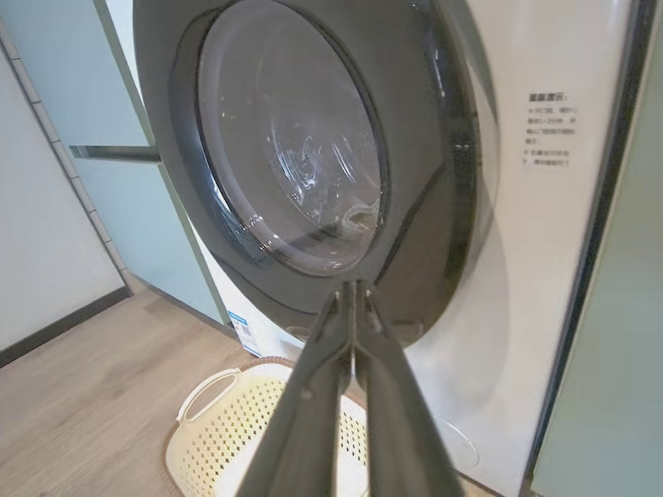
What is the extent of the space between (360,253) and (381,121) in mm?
143

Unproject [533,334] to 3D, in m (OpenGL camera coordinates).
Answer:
(0.165, -0.071, -0.266)

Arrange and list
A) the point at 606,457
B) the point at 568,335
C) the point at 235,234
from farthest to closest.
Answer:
the point at 235,234, the point at 606,457, the point at 568,335

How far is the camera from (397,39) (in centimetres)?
22.5

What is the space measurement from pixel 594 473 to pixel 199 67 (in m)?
0.583

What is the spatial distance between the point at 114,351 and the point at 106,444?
0.295 metres

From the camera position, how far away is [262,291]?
0.499 m

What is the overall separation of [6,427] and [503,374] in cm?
96.9

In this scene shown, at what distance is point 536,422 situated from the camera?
0.309 m

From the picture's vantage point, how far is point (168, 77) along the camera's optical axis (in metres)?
0.397

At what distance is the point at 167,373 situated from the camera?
0.783 m

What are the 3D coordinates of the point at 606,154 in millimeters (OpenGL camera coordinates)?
(160, 55, -183)

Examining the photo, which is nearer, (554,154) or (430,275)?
(554,154)

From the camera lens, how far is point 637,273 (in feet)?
0.662

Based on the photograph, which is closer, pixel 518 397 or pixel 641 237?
pixel 641 237

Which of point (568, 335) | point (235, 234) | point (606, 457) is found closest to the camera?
point (568, 335)

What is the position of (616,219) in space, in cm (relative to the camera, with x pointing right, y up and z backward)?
(17.7, 1.8, -19.5)

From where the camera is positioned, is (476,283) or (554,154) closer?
(554,154)

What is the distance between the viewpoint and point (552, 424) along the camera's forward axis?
298 mm

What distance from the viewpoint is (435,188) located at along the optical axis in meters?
0.260

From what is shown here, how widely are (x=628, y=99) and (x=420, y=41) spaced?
0.411 feet

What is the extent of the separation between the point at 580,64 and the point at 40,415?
1048 mm

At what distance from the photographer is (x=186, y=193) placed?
0.490 metres
